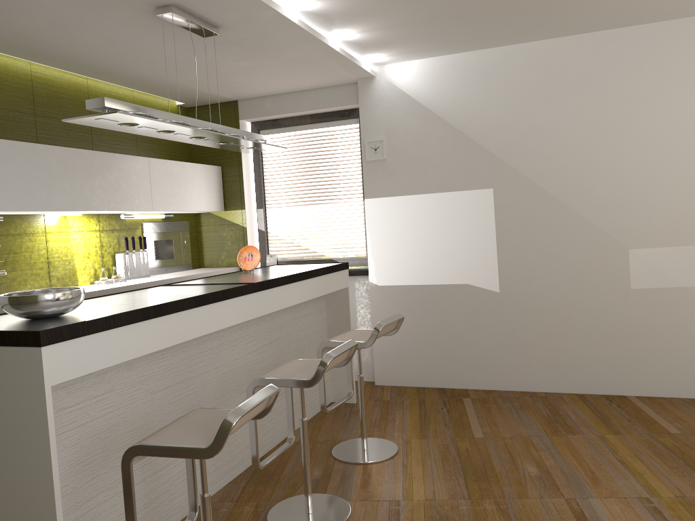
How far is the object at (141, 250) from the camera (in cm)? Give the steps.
Edge pixels: (140, 236), (142, 264)
Actual size ≈ 23.9 cm
Size in the image = sqrt((142 - 140)^2 + (264 - 236)^2) = 28 px
Focal length ≈ 600 px
Distance = focal length * actual size / size in the image = 600 * 23.9 / 28 = 512.1 cm
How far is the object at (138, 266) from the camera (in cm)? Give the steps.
Edge pixels: (115, 266), (149, 266)
Actual size ≈ 27.2 cm
Size in the image = 149 - 115 = 34 px
Distance = focal length * actual size / size in the image = 600 * 27.2 / 34 = 480.0 cm
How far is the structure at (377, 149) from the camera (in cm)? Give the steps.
Edge pixels: (376, 139), (376, 160)
Actual size ≈ 18.1 cm
Size in the image = 160 - 139 = 21 px
Distance = focal length * actual size / size in the image = 600 * 18.1 / 21 = 517.1 cm
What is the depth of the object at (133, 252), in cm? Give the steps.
Edge pixels: (132, 236), (135, 268)
Actual size ≈ 25.5 cm
Size in the image = sqrt((135 - 132)^2 + (268 - 236)^2) = 32 px
Distance = focal length * actual size / size in the image = 600 * 25.5 / 32 = 478.1 cm
